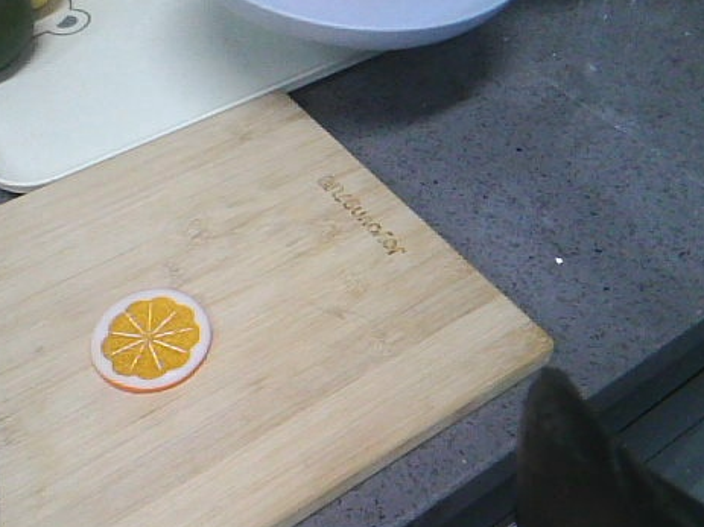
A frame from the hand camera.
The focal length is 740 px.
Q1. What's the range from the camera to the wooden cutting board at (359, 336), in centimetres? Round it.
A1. That's 35 cm.

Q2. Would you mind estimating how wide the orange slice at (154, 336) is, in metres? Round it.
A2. The orange slice at (154, 336): about 0.06 m.

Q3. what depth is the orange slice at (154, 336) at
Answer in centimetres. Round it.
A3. Approximately 35 cm.

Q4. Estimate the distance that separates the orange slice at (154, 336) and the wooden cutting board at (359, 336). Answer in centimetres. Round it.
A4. Somewhere around 10 cm.

